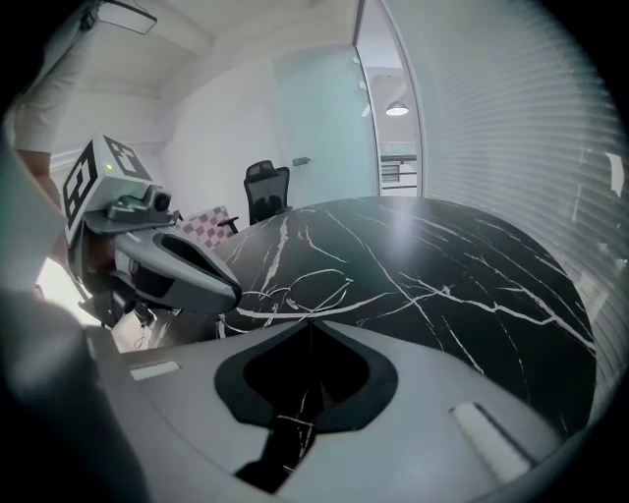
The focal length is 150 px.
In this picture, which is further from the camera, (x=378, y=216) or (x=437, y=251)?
(x=378, y=216)

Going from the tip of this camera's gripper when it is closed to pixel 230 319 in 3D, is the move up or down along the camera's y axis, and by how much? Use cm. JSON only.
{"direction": "down", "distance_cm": 3.1}

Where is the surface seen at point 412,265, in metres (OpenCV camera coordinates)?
(0.131, 0.024, 0.180)

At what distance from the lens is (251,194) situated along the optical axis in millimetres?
1441

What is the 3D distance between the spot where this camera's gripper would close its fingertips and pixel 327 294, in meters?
0.065

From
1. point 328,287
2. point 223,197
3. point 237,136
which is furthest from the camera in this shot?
point 223,197

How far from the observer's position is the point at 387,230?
28.6 cm

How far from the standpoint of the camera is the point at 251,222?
59.46 inches

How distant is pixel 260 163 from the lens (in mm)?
1285

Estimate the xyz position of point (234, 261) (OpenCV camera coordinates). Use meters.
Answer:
(-0.167, 0.028, 0.283)

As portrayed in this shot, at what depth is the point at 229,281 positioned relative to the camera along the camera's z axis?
0.382 feet

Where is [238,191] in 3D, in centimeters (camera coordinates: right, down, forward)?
(-100.1, -74.7, 173.6)

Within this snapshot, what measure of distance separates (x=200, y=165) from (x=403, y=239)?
2.498 metres

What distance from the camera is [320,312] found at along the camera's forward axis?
0.476 feet

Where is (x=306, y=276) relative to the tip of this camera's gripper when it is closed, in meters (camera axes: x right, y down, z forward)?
(-0.006, -0.014, 0.097)

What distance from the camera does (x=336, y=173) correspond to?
151.4cm

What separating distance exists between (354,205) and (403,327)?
455mm

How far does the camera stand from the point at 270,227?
448mm

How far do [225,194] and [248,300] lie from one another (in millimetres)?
2116

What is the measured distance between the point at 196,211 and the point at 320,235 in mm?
2568

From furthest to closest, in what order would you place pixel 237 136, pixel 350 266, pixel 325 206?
pixel 237 136 → pixel 325 206 → pixel 350 266

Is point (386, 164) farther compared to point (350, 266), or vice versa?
point (386, 164)

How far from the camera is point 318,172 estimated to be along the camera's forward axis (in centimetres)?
153.0

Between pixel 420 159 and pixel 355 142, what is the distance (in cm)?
97.4

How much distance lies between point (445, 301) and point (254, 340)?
0.176m

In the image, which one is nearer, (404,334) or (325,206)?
(404,334)

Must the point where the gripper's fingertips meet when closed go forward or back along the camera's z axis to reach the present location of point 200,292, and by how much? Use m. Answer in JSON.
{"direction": "back", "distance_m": 0.020}
